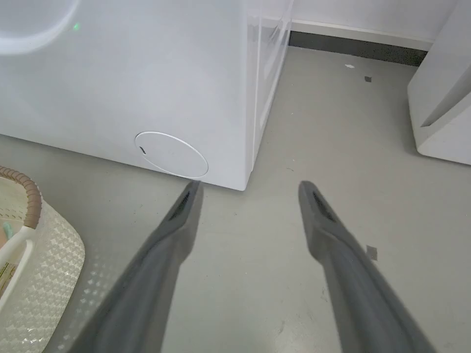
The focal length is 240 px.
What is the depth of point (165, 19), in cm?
18.5
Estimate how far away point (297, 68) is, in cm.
65.2
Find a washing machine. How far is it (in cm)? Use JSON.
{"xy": [104, 88], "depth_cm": 27.0}
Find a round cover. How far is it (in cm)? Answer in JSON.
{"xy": [171, 154], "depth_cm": 35.4}
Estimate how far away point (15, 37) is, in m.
0.26
